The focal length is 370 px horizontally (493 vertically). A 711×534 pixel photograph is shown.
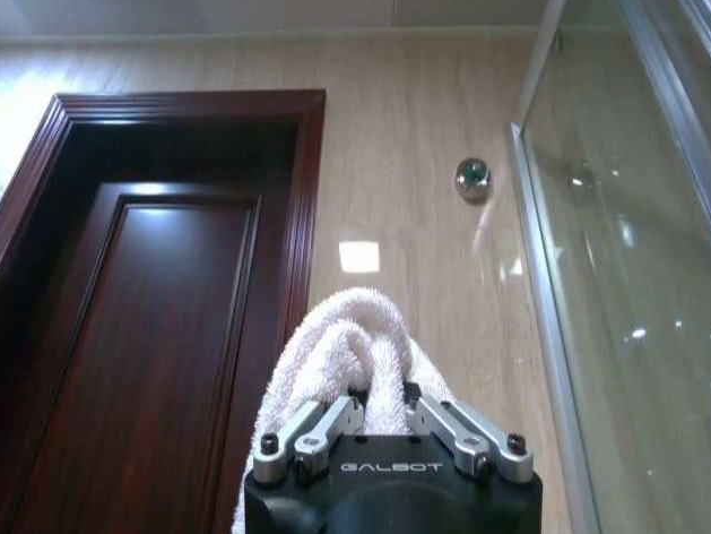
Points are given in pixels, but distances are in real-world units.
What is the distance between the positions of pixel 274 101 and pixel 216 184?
26.5 centimetres

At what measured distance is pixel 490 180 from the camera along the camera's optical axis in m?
0.948

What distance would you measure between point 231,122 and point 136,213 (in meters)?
0.356

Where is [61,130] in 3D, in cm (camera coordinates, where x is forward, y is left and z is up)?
(112.1, 89.3, 31.0)

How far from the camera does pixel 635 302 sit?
0.577 meters

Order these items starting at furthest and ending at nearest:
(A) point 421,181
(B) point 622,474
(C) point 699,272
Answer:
1. (A) point 421,181
2. (B) point 622,474
3. (C) point 699,272

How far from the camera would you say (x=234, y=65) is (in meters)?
1.225

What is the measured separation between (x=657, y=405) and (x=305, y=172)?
2.704 feet

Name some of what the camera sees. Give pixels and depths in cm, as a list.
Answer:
- towel (352,346): 18.1 cm

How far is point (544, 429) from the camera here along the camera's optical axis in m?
0.703

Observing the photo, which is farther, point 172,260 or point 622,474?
point 172,260

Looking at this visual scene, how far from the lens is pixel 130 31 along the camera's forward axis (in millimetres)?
1306

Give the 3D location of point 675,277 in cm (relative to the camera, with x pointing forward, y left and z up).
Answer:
(50.0, -44.5, -1.1)

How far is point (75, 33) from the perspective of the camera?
52.42 inches

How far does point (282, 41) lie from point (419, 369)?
1.264 meters

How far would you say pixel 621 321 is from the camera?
612 millimetres

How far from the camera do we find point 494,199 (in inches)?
37.00

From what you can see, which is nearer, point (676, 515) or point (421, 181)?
point (676, 515)
